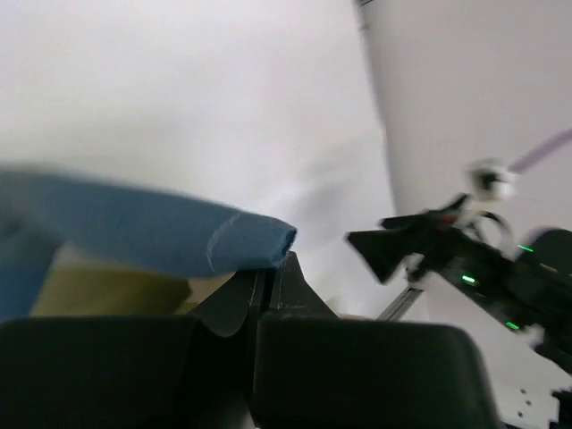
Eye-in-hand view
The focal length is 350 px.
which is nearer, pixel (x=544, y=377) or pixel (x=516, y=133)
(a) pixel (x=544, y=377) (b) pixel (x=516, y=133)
(b) pixel (x=516, y=133)
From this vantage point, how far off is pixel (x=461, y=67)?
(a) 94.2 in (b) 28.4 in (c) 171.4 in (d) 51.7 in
(b) 28.4 in
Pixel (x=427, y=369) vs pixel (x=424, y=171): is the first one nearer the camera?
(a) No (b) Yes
(b) Yes
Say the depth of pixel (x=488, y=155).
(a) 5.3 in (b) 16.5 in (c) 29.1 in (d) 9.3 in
(c) 29.1 in
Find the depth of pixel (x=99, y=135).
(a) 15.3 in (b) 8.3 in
(a) 15.3 in
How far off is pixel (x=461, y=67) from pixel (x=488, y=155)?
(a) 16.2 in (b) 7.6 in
(b) 7.6 in
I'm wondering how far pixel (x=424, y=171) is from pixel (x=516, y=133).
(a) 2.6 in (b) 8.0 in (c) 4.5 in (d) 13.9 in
(b) 8.0 in
